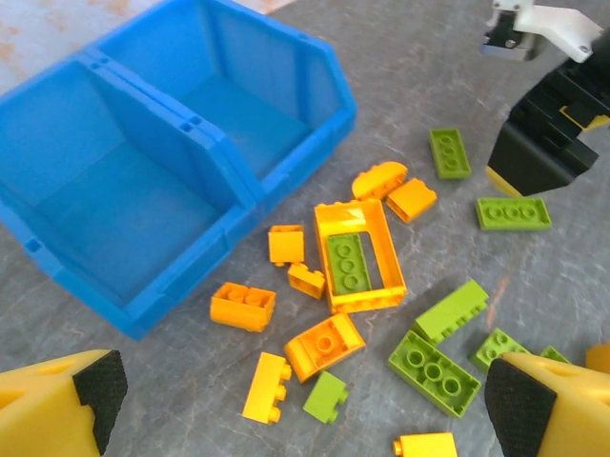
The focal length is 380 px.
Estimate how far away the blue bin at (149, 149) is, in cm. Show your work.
Real size ≈ 24.5 cm
Edge pixels: (82, 52), (253, 227)
Size in the image = √((253 − 82)² + (227 − 52)²) = 245 px
Depth = focal length × real size ÷ size in the image = 380 × 24.5 ÷ 245 = 38.0 cm
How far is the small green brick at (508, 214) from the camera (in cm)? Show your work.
Real size ≈ 6.9 cm
Edge pixels: (477, 214), (548, 214)
Size in the image = 548 − 477 = 71 px
Depth = focal length × real size ÷ size in the image = 380 × 6.9 ÷ 71 = 36.9 cm
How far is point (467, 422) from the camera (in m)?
0.290
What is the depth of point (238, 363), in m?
0.321
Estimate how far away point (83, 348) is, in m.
0.334
